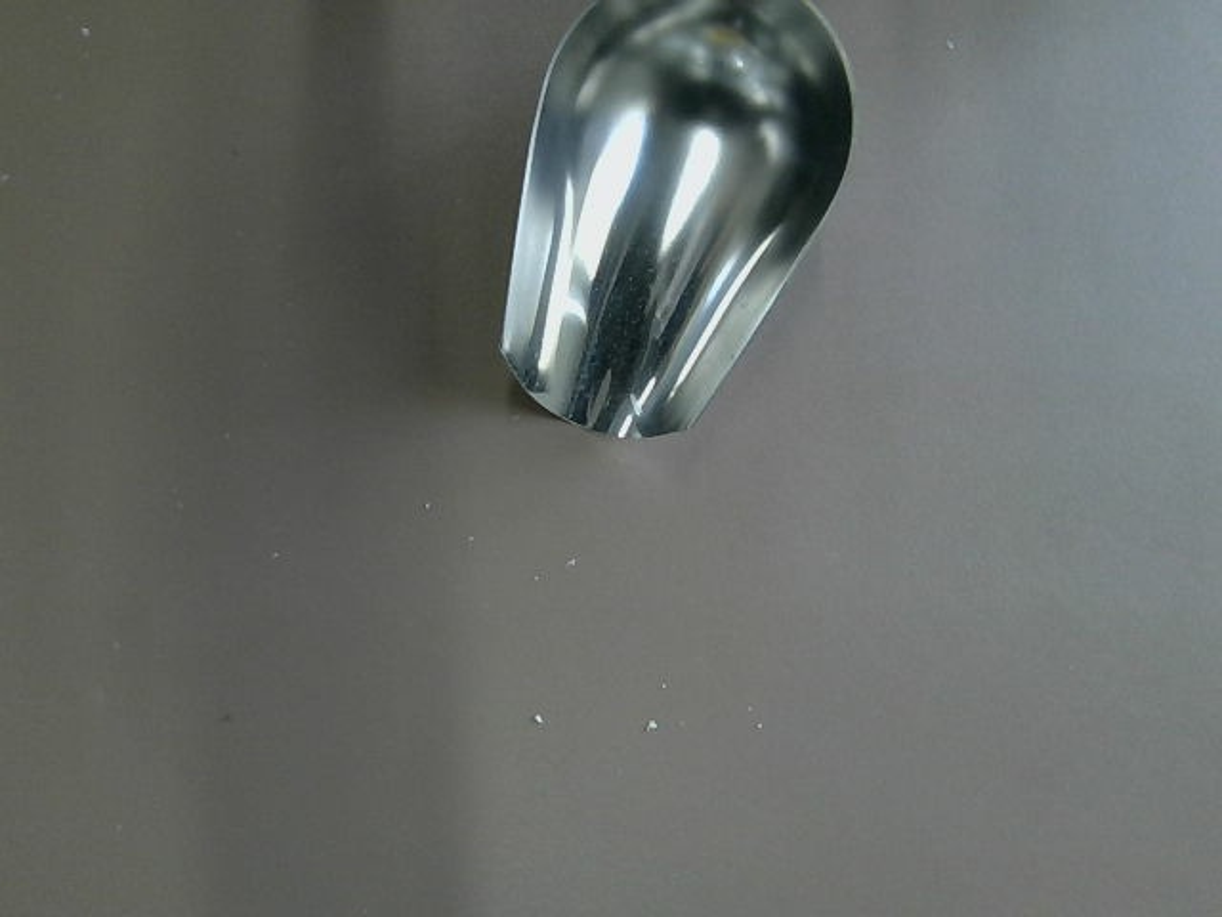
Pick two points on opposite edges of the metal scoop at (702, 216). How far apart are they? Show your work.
True size ≈ 9.1 cm
Edges: (524, 187), (810, 235)
Apparent size = sqrt((810 - 524)^2 + (235 - 187)^2) = 290 px
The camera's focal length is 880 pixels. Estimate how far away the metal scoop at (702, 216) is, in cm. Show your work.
Distance from the camera = focal length * true size / apparent size = 880 * 9.1 / 290 = 27.6 cm
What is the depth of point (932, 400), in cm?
31.0
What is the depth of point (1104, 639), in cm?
31.3
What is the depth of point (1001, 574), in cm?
31.1
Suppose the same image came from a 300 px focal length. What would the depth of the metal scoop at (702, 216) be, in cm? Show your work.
Distance from the camera = focal length * true size / apparent size = 300 * 9.1 / 290 = 9.4 cm
